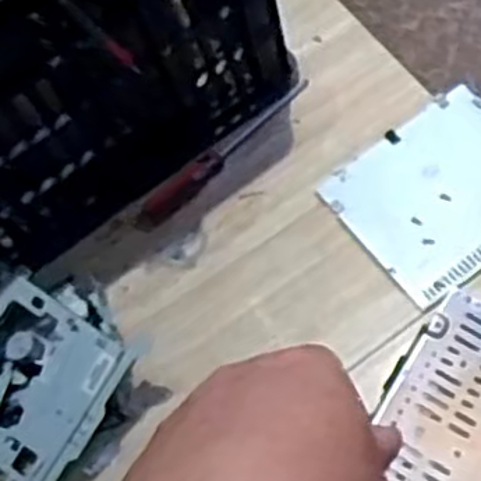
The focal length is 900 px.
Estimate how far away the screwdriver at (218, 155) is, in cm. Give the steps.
Edges: (133, 224), (306, 84)
True size across the view ≈ 20.2 cm
Apparent size = √((306 − 133)² + (224 − 84)²) = 223 px
Distance = focal length × true size ÷ apparent size = 900 × 20.2 ÷ 223 = 81.5 cm
